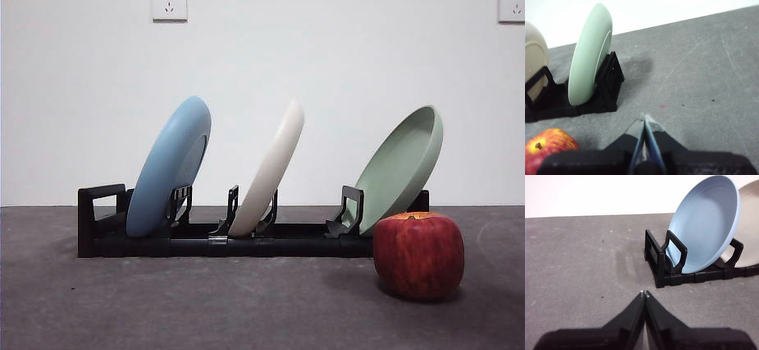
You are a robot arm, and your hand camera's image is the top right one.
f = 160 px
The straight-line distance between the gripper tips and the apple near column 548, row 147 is 5.6 inches.
